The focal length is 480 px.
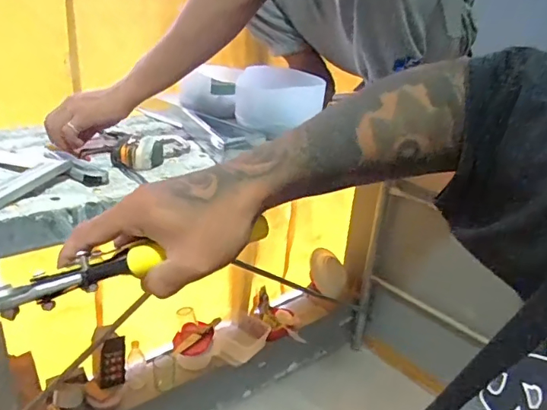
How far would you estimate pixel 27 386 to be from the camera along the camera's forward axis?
135.4 cm

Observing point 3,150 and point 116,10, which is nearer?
point 3,150

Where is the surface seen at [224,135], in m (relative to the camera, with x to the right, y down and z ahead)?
(-0.090, -0.124, 0.865)

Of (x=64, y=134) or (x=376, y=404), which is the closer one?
(x=64, y=134)

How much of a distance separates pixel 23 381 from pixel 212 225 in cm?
133.3

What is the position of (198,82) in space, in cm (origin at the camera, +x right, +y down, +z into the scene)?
(-14.3, -22.8, 89.6)

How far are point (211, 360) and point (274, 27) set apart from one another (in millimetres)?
1161

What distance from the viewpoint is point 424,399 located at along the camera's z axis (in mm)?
1811

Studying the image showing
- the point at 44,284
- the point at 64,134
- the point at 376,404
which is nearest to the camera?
the point at 44,284

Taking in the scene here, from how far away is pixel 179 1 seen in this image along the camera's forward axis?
1298 millimetres

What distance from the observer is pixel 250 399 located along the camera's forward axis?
74.69 inches

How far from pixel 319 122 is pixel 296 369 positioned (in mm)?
1812

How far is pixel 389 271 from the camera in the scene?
6.687ft

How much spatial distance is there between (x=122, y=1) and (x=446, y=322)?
158.1cm

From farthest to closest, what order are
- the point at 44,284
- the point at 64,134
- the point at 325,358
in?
the point at 325,358 > the point at 64,134 > the point at 44,284

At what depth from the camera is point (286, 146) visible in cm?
34.7

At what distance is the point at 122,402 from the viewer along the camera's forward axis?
1.55 metres

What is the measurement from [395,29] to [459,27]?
219 mm

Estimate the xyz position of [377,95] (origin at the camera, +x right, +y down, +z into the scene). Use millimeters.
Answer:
(80, -86, 387)

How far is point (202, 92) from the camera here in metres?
0.90

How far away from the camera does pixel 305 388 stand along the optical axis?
6.559 feet

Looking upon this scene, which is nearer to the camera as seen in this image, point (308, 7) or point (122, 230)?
point (122, 230)

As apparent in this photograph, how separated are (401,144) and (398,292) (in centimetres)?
173.1
